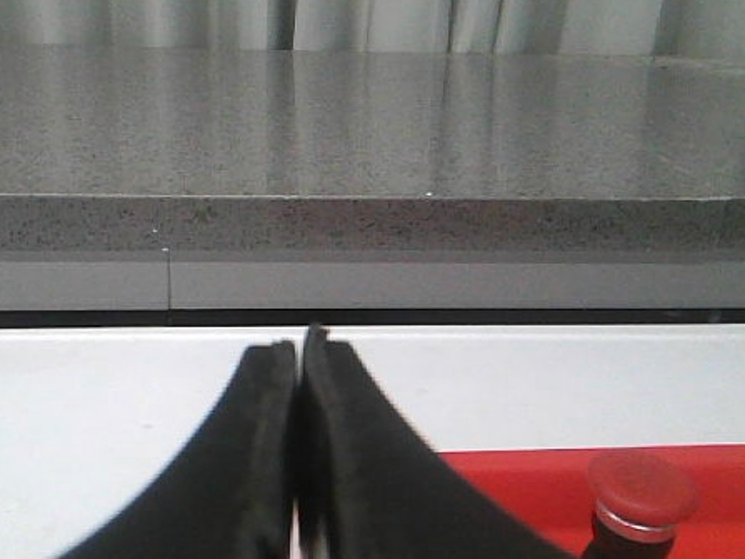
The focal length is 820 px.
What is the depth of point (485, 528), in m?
0.068
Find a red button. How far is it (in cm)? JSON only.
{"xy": [640, 486], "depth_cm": 30.1}
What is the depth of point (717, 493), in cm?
39.3
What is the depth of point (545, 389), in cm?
51.0
